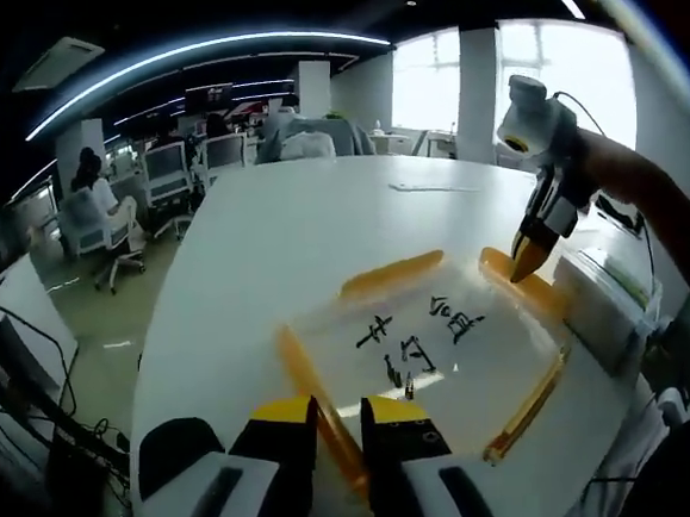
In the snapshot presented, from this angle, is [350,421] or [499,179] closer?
[350,421]

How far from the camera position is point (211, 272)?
0.277 meters

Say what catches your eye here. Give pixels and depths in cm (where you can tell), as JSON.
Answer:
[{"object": "clear storage bin", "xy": [605, 300]}, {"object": "white round desk", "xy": [290, 235], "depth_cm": 35.7}, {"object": "translucent plastic lid", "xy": [445, 354], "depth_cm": 15.9}]

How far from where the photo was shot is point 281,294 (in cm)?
24.0

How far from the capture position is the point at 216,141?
6.548ft

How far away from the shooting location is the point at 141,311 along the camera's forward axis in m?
1.286

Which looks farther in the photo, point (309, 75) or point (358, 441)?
point (309, 75)

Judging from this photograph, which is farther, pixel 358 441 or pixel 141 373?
pixel 141 373

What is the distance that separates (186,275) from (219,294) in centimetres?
7.8

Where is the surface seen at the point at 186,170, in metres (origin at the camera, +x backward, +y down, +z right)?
(-1.986, -0.883, -1.523)

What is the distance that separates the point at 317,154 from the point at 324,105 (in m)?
5.146

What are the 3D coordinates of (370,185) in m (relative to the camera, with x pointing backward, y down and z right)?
(-0.602, -0.181, 0.061)

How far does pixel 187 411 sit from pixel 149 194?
2.630m

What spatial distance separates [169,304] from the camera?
0.736 feet

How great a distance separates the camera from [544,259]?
200mm

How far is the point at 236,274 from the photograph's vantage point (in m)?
0.271

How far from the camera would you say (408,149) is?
3308 mm

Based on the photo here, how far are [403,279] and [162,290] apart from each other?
280 mm
